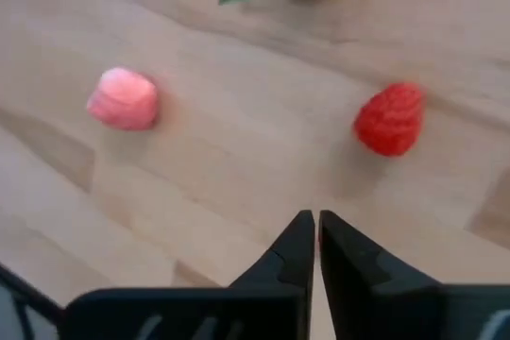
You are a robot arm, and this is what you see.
Which way must you shift to be aligned with the pink berry near <123, 97>: left or right?
left
Alignment to the red berry near <388, 119>, two components please: lateral and vertical. I need it in centimeters.
2.3 cm to the right / 3.5 cm up
The pink berry near <123, 97> is how far from the camera? I need it in centimeters.
14.0 cm
Please tell me how far I should go up or down in the gripper's own frame to center on the pink berry near <123, 97>. I need it in centimeters.
3.8 cm up
